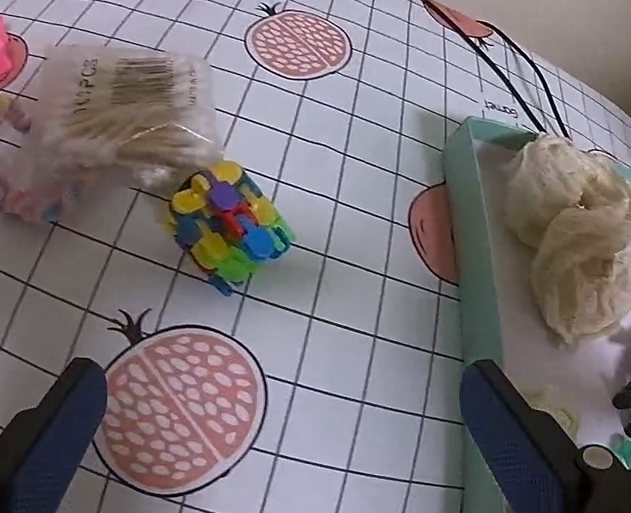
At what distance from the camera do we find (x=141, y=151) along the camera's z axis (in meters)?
0.16

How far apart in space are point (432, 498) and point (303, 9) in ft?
0.95

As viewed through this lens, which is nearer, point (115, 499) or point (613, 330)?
point (115, 499)

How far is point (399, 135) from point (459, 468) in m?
0.17

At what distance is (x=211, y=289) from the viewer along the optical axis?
17.6cm

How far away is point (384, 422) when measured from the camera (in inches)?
6.86

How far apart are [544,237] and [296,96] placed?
14.7cm

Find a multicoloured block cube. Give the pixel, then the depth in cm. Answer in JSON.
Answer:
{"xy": [230, 225], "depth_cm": 15.1}

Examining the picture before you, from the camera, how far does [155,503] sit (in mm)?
138

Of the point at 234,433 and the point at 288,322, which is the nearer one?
the point at 234,433

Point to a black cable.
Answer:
[521, 54]

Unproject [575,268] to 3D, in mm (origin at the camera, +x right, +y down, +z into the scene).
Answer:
(134, 7, 202)

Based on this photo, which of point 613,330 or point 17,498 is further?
point 613,330

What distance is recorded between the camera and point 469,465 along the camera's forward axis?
0.563 ft

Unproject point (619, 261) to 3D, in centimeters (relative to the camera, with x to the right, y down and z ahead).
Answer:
(16.9, 0.5, 20.7)

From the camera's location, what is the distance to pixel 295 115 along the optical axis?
0.22m

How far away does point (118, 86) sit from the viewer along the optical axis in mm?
165

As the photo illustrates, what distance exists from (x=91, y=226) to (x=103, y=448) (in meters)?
0.09

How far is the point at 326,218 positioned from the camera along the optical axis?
0.20 metres
